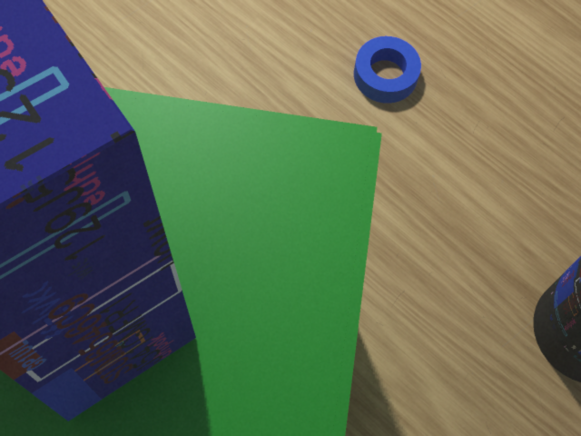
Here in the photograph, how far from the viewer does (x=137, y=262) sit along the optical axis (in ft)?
0.885

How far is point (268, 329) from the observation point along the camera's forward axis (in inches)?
15.21

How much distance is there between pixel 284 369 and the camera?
1.244ft

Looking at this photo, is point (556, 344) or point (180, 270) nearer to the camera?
point (180, 270)

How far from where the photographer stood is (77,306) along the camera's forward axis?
0.881ft

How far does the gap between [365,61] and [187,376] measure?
0.421m

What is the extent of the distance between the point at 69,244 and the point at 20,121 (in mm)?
42

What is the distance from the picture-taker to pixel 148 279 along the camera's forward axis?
287 mm

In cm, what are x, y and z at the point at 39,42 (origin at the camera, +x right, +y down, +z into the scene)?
(-6.4, -4.5, 21.1)

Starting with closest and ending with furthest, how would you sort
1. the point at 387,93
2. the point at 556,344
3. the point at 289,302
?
the point at 289,302
the point at 556,344
the point at 387,93

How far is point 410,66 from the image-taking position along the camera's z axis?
0.724 meters

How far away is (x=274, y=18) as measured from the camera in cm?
76.2

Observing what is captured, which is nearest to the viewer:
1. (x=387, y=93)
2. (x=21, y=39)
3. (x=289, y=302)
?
(x=21, y=39)

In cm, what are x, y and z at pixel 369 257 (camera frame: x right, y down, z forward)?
(6.4, 3.2, 67.3)

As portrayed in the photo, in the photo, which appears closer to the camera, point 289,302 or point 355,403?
point 289,302

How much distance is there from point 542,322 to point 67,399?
40.8 centimetres

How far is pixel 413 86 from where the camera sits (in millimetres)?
725

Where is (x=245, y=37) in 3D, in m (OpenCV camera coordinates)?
(-0.041, -0.164, 0.753)

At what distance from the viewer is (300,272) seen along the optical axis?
398 millimetres

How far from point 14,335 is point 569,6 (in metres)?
0.669

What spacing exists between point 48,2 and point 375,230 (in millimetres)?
369

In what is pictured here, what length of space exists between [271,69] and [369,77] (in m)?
0.089

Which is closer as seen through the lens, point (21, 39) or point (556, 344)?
point (21, 39)
